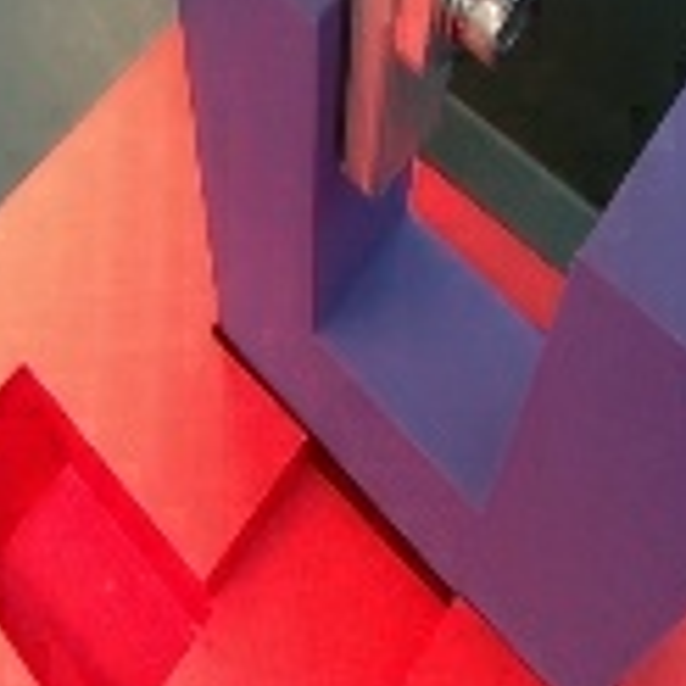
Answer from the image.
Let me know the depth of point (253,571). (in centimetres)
about 19.6 centimetres

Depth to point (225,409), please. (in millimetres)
about 201 millimetres

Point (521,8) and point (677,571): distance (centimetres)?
about 6.2 centimetres

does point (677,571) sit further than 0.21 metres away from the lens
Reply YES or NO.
NO

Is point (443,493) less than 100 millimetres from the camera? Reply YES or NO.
NO

